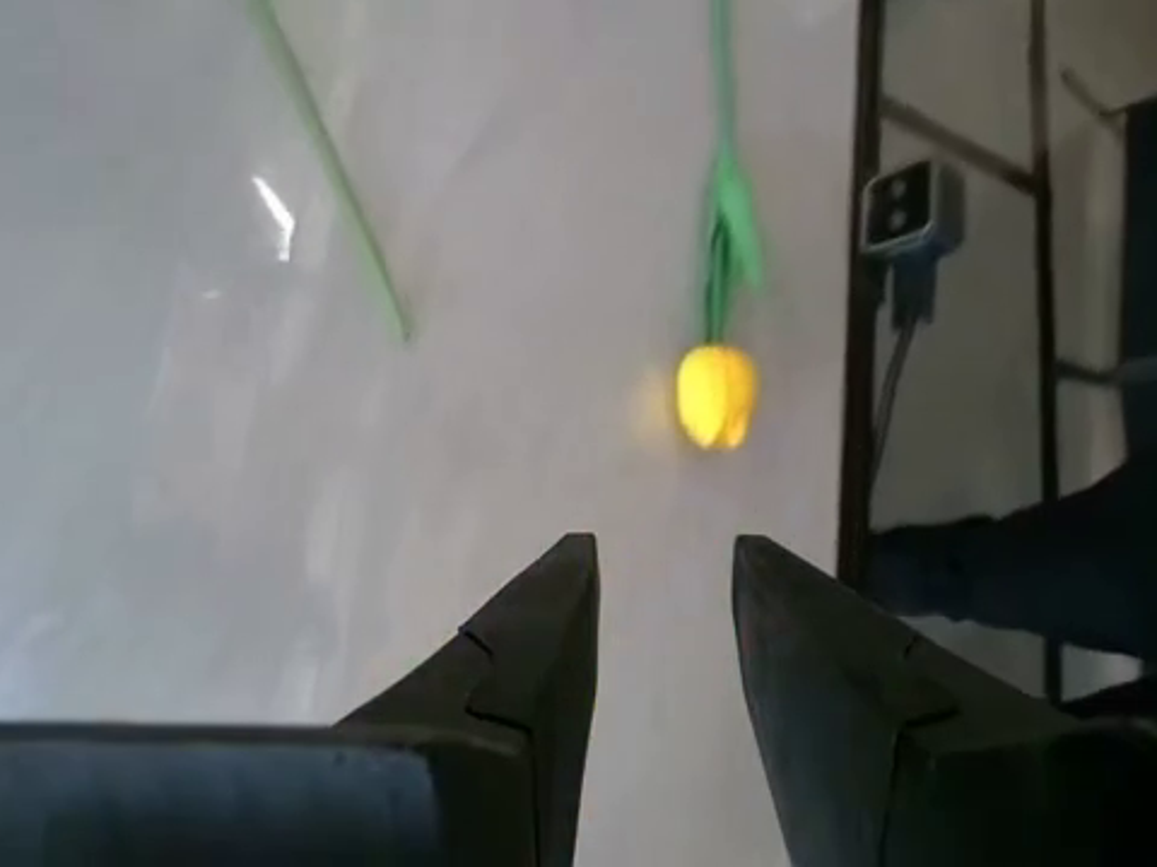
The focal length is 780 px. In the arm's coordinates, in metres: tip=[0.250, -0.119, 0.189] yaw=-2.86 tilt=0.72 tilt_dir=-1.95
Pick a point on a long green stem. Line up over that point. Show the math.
Long green stem: at (290, 71)
Spot straight below the gripper: (371, 590)
Error right in the picture ~ -0.043 m
Error up in the picture ~ 0.192 m
Picture right, in the arm's axes = (cos(yaw), sin(yaw)) = (cos(-2.86), sin(-2.86)) = (-0.961, -0.278)
Picture up, in the arm's axes = (-sin(yaw), cos(yaw)) = (0.278, -0.961)
Move = error right * picture right + error up * picture up = -0.043 * (-0.961, -0.278) + 0.192 * (0.278, -0.961) = (0.095, -0.173) m
Target = tip + move = (0.250, -0.119) + (0.095, -0.173) = (0.345, -0.292) m
Length of the move = sqrt(0.095**2 + (-0.173)**2) = 0.197 m
Lined up to begin with (within 0.02 m)? 0.197 >= 0.02, so no
